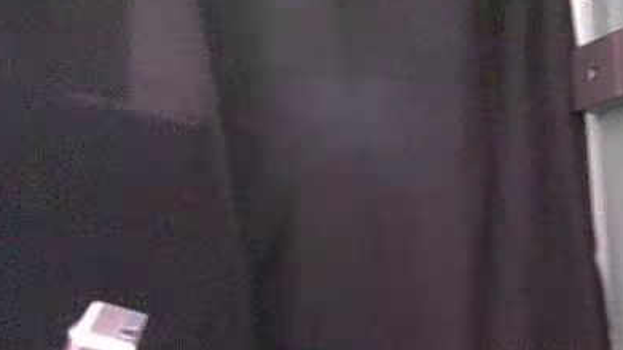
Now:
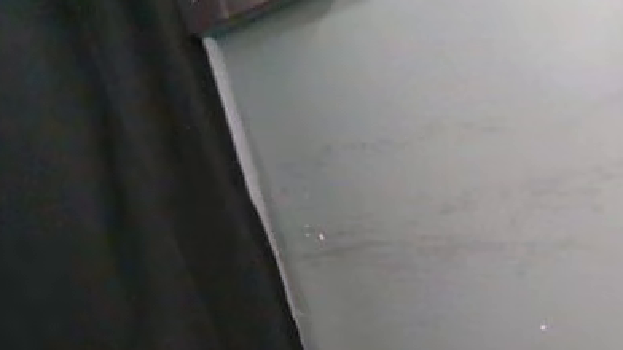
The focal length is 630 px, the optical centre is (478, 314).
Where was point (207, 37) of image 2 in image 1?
[591, 112]
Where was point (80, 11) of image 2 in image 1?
[494, 86]
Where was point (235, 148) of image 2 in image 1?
[593, 216]
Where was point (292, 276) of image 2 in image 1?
[621, 345]
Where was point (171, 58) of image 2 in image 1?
[556, 129]
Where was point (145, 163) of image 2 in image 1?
[515, 219]
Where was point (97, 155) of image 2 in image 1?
[479, 208]
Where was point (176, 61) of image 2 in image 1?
[560, 132]
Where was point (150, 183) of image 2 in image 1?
[515, 238]
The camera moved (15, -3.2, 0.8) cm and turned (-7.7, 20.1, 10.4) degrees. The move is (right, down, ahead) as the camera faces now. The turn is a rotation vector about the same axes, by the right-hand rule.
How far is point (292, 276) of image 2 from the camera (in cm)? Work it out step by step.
In image 1: (621, 345)
Lens distortion: small
Corrected for the turn = (621, 345) rotated by (7.7, -20.1, -10.4) degrees = (394, 254)
Parallax in x = 394 - 292 = 102 px
Pixels from centre = 394 - 478 = -84 px
Depth = (focal length * move right - pixels from centre * move ahead) / parallax = (630 * 15 - (-84) * 0.8) / 102 = (9450 - (-67.2)) / 102 = 9517.2 / 102 = 93.3 cm
